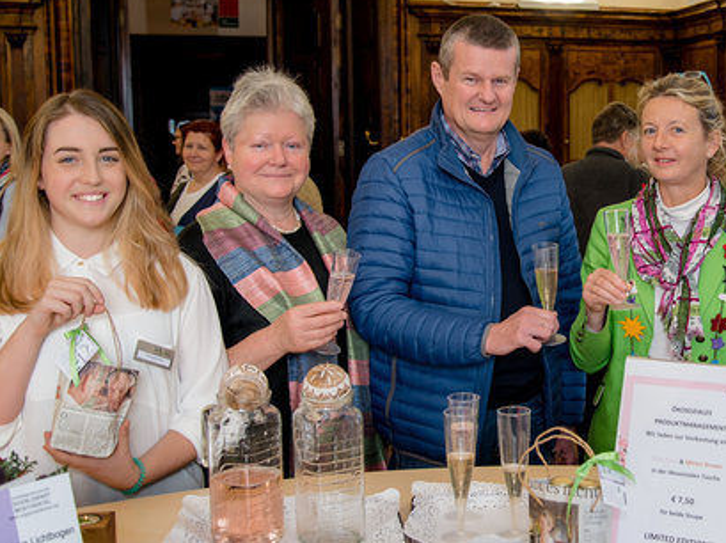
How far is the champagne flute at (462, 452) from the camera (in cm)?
163.2
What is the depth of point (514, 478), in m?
1.64
